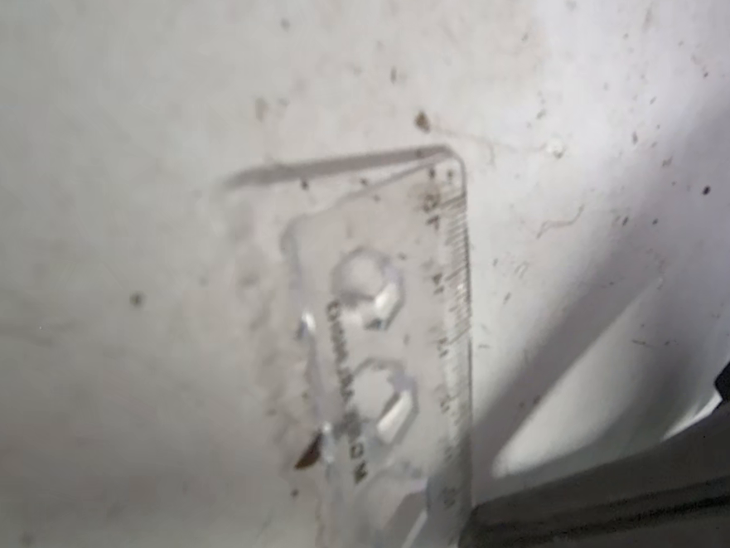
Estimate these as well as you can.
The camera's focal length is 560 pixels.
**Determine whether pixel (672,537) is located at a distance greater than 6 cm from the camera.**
yes

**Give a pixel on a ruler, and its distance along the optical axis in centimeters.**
(392,322), 8 cm

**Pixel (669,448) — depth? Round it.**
approximately 10 cm

